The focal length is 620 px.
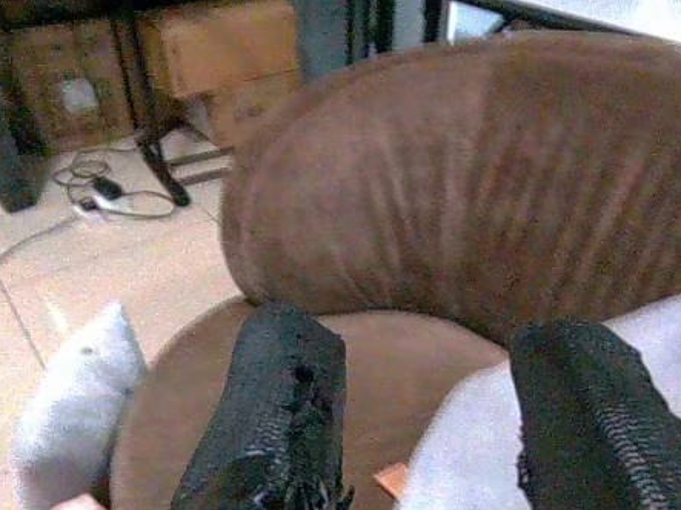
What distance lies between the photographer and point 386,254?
2.675ft

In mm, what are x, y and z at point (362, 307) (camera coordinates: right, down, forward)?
(31, 73, 857)

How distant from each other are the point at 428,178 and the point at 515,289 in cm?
17.4

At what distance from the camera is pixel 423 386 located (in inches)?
28.21

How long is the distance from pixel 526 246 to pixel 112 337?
21.24 inches

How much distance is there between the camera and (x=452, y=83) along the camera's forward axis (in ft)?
2.541

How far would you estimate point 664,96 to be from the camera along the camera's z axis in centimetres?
65.2

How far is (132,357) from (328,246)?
30.4cm

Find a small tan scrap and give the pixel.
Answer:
(394, 476)

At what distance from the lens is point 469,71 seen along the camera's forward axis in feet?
2.540

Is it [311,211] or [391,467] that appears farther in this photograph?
[311,211]

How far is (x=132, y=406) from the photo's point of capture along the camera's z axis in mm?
741

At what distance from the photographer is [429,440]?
53.3cm

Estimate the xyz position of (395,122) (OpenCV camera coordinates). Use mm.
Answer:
(70, -163, 777)

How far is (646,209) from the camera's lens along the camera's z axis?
63.5 cm

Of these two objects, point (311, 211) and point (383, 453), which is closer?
point (383, 453)

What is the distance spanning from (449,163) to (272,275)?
265 mm
